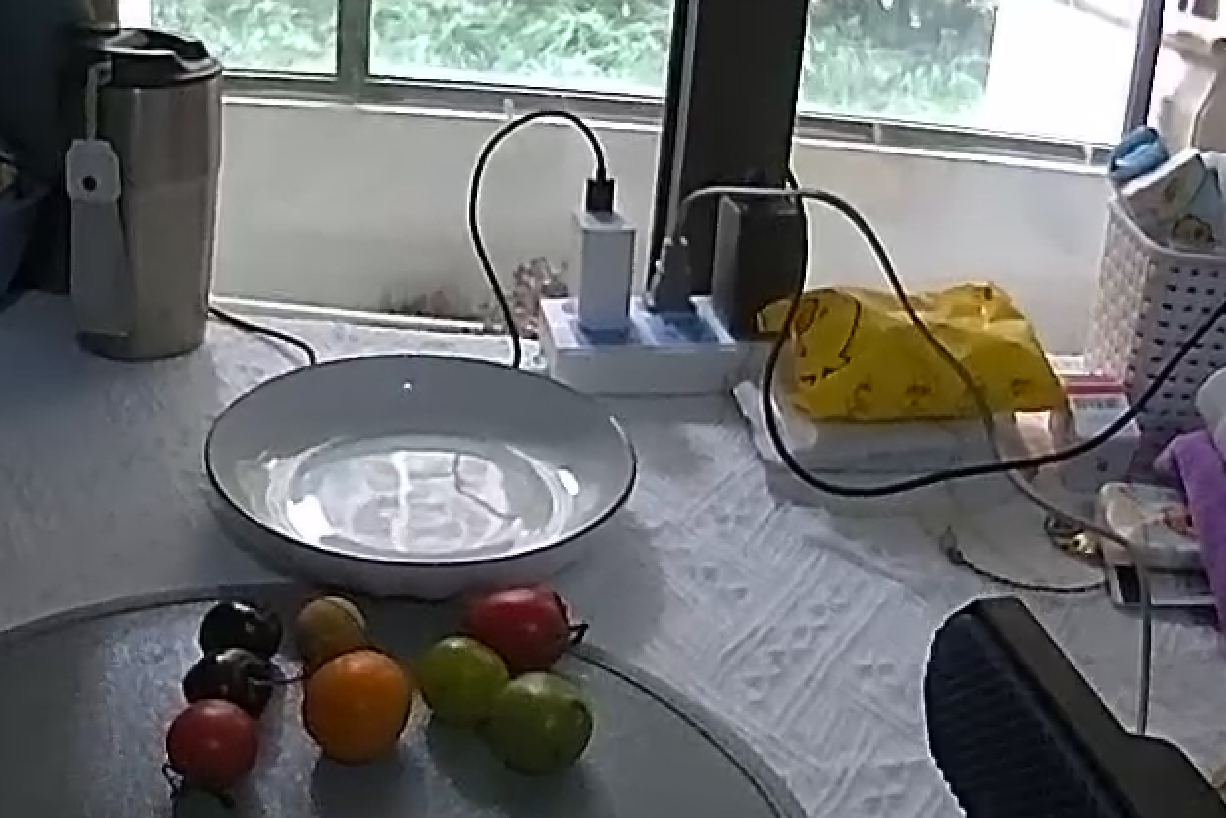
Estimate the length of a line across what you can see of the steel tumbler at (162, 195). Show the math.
True size: about 7.8 cm
Edges: (66, 190), (217, 198)
Apparent size = sqrt((217 - 66)^2 + (198 - 190)^2) = 151 px
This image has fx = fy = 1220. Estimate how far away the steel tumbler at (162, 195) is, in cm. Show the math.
Depth = focal length * true size / apparent size = 1220 * 7.8 / 151 = 63.0 cm
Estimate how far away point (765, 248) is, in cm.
60.8
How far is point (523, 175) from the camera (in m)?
2.07
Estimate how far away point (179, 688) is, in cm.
38.7
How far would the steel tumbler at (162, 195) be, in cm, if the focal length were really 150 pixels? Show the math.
Depth = focal length * true size / apparent size = 150 * 7.8 / 151 = 7.7 cm
